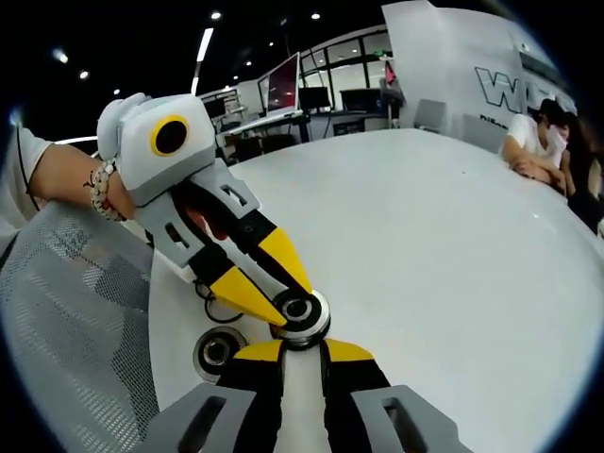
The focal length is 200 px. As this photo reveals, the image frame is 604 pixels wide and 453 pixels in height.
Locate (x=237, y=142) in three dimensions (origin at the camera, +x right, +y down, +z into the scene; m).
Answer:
(-1.318, -1.966, 3.447)

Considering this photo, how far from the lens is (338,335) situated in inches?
4.90

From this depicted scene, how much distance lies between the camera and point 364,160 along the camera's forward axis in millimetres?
397

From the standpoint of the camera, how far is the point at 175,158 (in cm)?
10.3

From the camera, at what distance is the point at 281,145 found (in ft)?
7.576

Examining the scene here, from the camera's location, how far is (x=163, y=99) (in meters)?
0.078

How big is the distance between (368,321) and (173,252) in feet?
0.455

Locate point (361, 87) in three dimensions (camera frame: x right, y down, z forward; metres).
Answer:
(1.034, -2.772, 2.662)

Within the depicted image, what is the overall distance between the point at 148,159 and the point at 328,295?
160 millimetres

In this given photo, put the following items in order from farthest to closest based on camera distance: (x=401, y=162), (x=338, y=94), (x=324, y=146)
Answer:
1. (x=338, y=94)
2. (x=324, y=146)
3. (x=401, y=162)

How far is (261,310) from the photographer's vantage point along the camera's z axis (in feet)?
0.358

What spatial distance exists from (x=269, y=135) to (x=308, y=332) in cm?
292.0

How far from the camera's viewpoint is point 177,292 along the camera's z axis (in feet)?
0.568

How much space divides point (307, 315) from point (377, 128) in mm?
2503

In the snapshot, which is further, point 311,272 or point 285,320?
point 311,272

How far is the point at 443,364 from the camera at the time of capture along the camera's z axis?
0.089 m

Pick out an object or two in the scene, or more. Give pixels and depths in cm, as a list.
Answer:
- metal wheel [300, 314]: 12.1 cm
- counter [425, 237]: 18.5 cm

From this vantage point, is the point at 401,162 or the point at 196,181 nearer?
the point at 196,181
